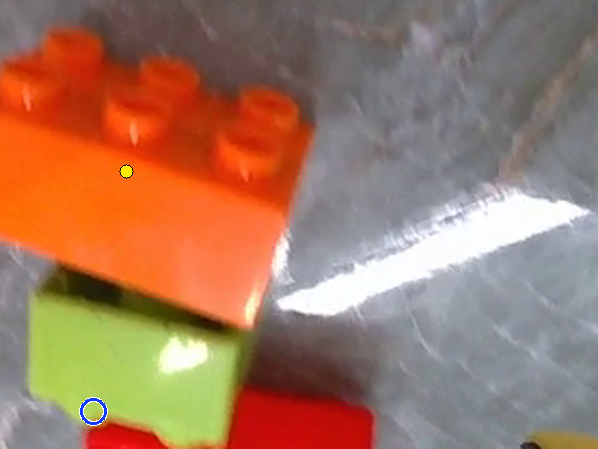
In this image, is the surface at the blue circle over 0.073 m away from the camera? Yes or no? Yes.
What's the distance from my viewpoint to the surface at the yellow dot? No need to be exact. It's 0.11 m away.
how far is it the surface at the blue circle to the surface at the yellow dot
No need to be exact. Around 0.04 m.
